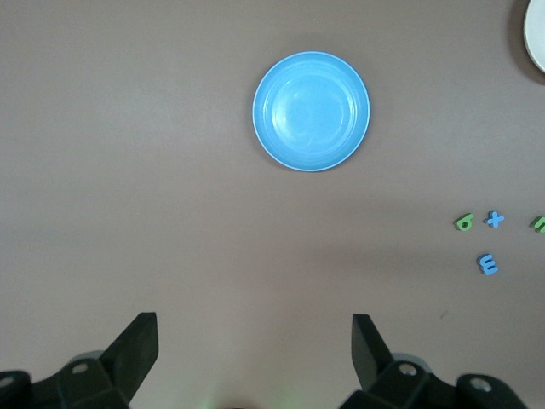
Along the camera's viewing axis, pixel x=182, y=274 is 25.4 in out.
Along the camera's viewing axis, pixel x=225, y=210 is 24.5 in out.
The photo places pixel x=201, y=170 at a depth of 24.1 in.
